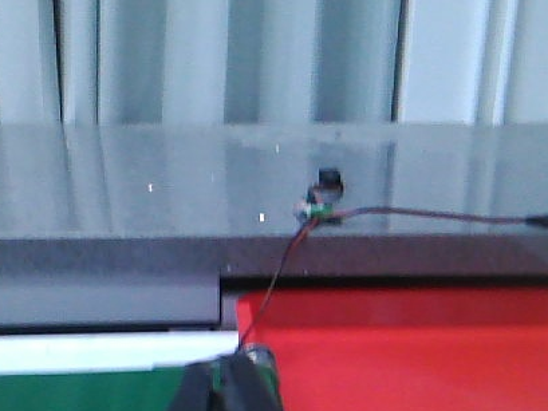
**how far away is the spot at (160, 356) from the camera in this shot
[1] 2.078m
[2] 1.077m
[3] 4.009m
[4] 0.558m**
[4] 0.558m

**At what distance from the camera does the spot at (359, 351) appear?
[1] 0.581m
[2] 0.341m**
[1] 0.581m

**How far into the scene is the spot at (240, 40), counting from the camera?
[1] 4.837m
[2] 1.887m
[3] 1.179m
[4] 3.021m**
[3] 1.179m

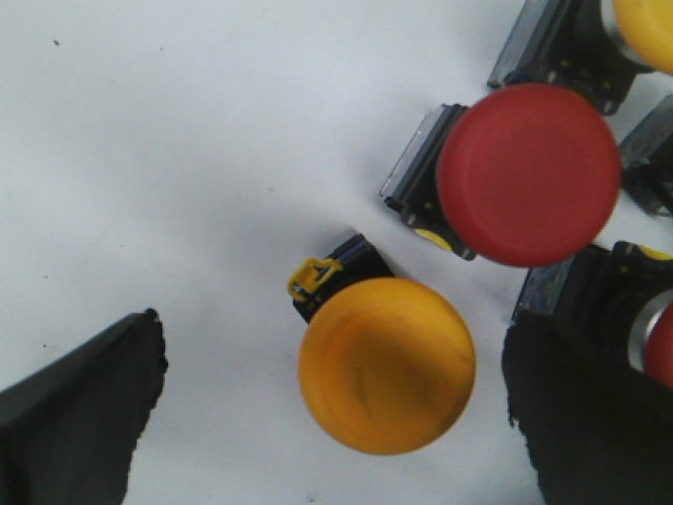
**how far away is the spot at (625, 133) from the camera in this shot
[1] 0.187m
[2] 0.269m**
[1] 0.187m

**At what distance from the camera does the spot at (333, 67) appear?
[1] 0.176m
[2] 0.082m**
[1] 0.176m

**How far into the scene is the spot at (582, 177), counting from the camera?
[1] 0.025m
[2] 0.052m
[3] 0.012m
[4] 0.109m**
[4] 0.109m

